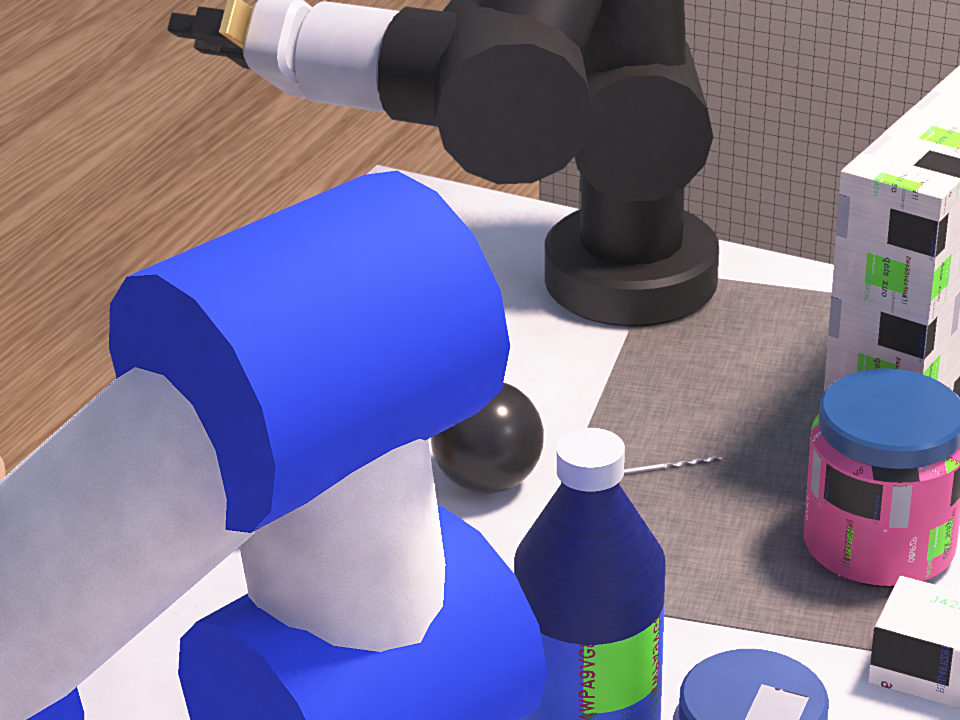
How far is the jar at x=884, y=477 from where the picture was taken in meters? 1.125 m from the camera.
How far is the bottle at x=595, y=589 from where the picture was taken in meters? 0.937 m from the camera.
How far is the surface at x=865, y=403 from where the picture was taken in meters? 1.151 m from the camera.
